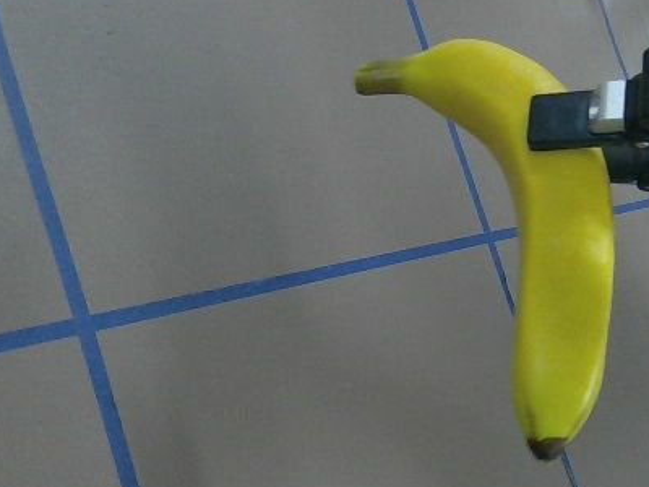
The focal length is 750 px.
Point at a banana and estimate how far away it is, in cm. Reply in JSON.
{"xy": [474, 80], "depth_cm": 34.3}
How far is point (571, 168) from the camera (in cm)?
31.9
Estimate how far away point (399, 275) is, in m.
0.603
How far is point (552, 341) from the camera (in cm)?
31.3
